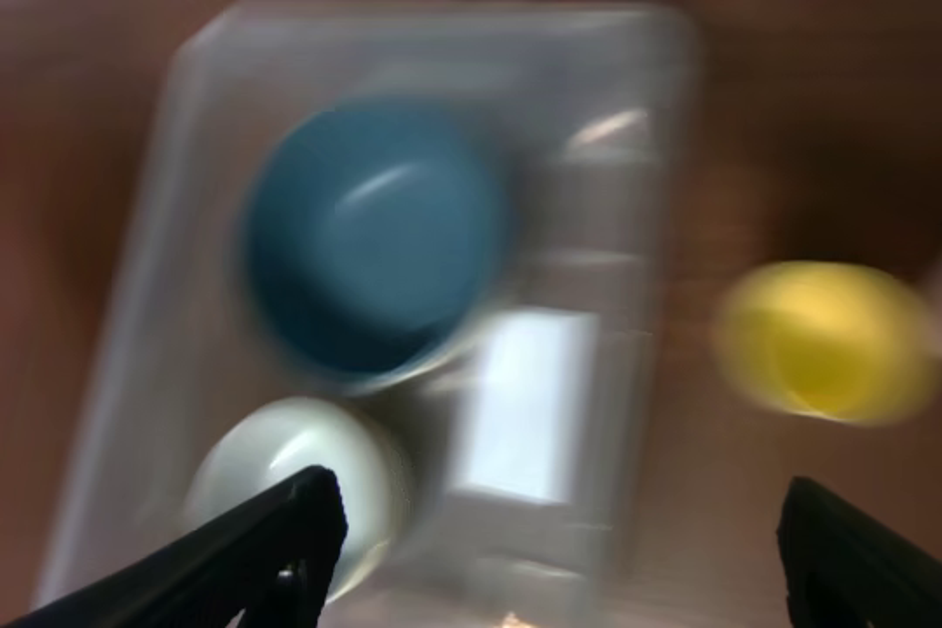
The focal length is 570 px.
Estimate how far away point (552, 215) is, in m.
0.40
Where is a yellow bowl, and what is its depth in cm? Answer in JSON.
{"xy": [824, 330], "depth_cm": 27.9}
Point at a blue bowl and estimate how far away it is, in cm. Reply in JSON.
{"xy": [377, 232], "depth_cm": 38.6}
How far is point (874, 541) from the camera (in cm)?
7.1
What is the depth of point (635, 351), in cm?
37.0
